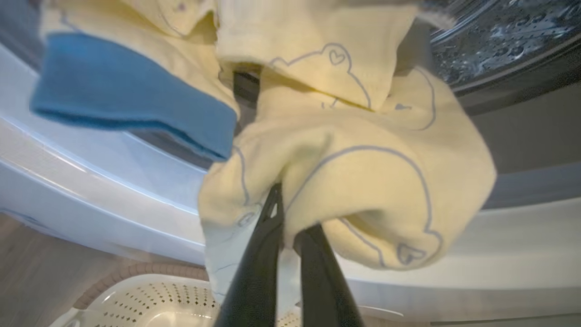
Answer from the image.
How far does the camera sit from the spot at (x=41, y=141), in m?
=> 0.128 m
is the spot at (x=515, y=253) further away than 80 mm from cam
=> yes
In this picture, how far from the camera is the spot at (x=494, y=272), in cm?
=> 14.1 cm
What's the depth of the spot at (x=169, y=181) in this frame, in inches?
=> 6.1 in
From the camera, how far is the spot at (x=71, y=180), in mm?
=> 142 mm
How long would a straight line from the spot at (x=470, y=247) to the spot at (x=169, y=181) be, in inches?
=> 8.2 in
